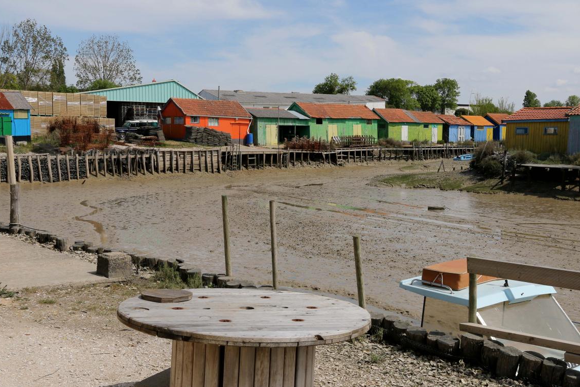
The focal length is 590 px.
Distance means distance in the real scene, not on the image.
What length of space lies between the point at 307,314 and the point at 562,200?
93.9ft

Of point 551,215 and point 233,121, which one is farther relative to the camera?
point 233,121

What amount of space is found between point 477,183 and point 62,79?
6296cm

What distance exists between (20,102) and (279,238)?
32490mm

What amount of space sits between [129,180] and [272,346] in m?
34.9

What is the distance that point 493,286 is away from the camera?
821 centimetres

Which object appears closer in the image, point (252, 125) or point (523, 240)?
point (523, 240)

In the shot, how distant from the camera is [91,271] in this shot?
428 inches

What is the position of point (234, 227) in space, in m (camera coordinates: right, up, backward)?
(-2.00, -1.22, -21.09)

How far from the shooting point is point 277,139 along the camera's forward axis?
58386mm

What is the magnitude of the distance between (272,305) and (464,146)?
70825 millimetres

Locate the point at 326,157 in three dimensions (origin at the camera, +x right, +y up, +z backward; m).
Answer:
(3.46, 3.34, -55.05)

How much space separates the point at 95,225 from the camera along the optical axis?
70.4 ft

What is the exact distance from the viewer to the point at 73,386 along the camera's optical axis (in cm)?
574

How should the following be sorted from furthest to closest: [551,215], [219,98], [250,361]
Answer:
[219,98]
[551,215]
[250,361]

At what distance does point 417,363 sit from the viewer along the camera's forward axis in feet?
22.9

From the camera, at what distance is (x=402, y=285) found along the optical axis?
28.6ft

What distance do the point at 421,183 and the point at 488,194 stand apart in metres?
5.50

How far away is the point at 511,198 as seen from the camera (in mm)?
31326

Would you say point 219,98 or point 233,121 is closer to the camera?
point 233,121

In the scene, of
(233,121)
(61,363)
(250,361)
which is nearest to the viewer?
(250,361)

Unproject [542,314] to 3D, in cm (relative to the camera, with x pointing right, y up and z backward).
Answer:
(349, -166, -807)

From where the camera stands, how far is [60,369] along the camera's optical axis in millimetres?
6139
